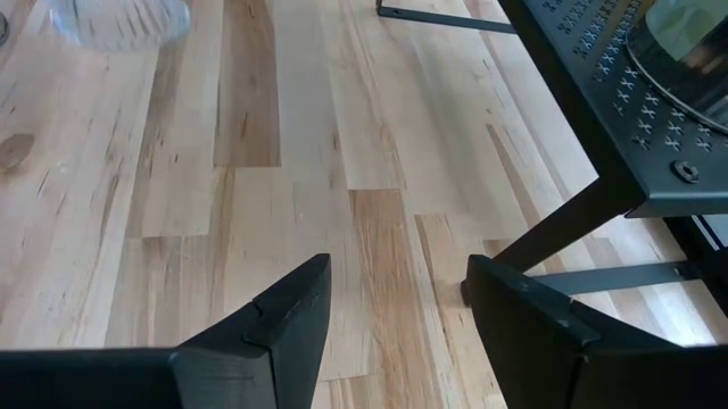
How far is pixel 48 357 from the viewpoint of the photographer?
3.4 cm

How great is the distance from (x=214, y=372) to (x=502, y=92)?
37.7 centimetres

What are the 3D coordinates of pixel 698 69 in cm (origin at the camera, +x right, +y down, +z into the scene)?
(12.6, -5.2, 13.8)

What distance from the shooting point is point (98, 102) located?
0.810ft

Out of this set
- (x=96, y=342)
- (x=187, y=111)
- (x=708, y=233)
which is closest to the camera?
(x=96, y=342)

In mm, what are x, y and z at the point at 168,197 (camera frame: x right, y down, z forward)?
(-123, -6, 223)

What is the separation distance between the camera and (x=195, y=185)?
232 millimetres

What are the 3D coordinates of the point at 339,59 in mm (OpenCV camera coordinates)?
(-26, -132, 330)

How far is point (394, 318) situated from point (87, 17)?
0.328 m

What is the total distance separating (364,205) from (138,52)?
21.2 centimetres

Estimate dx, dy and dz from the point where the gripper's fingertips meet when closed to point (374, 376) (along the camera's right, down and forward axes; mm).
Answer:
(-7, 74, 88)

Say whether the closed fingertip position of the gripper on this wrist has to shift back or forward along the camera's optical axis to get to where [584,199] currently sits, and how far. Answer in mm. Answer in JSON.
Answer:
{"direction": "forward", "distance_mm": 29}

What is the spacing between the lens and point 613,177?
12.5 centimetres

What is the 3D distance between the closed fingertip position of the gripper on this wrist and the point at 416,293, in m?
0.126

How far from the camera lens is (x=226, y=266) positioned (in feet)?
0.689

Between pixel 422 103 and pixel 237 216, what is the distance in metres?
0.189

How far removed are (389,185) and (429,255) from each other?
5.9 centimetres

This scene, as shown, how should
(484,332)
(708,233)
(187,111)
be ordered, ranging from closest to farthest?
(484,332)
(187,111)
(708,233)

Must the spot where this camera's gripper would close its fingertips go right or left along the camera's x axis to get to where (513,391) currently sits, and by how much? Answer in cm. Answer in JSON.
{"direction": "right", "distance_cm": 2.1}

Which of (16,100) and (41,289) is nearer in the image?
(41,289)

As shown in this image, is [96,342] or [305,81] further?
[305,81]

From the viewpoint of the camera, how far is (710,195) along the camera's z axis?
0.123m

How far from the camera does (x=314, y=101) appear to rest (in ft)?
0.969

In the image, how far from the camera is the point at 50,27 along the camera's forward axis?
0.890 feet

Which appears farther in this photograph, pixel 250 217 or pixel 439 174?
pixel 439 174

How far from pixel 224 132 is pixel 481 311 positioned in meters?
0.225

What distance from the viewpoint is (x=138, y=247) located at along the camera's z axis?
0.204 meters
